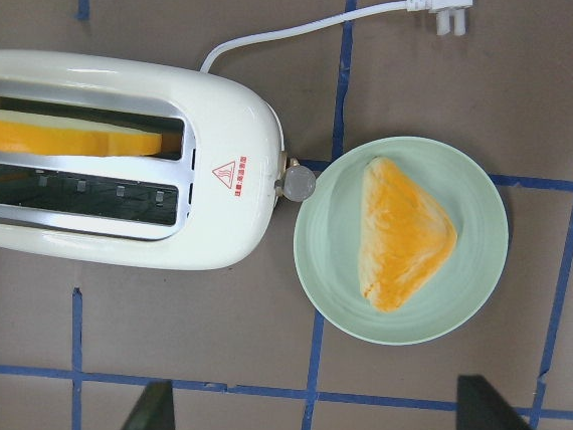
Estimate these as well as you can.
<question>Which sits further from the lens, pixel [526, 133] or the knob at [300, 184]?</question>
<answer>Looks like pixel [526, 133].</answer>
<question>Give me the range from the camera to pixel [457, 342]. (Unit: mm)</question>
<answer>Looks like 474 millimeters.</answer>
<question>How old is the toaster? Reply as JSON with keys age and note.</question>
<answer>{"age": null, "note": "The photo can't show how old it is"}</answer>
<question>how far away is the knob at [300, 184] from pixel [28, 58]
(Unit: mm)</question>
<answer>I'd say 183 millimeters.</answer>
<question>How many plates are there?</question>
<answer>Just one.</answer>
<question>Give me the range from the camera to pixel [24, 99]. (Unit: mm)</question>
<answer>Somewhere near 287 millimeters.</answer>
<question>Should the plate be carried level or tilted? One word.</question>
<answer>Level</answer>
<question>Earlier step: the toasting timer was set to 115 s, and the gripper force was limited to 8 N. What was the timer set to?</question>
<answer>The toasting timer was set to 115 s.</answer>
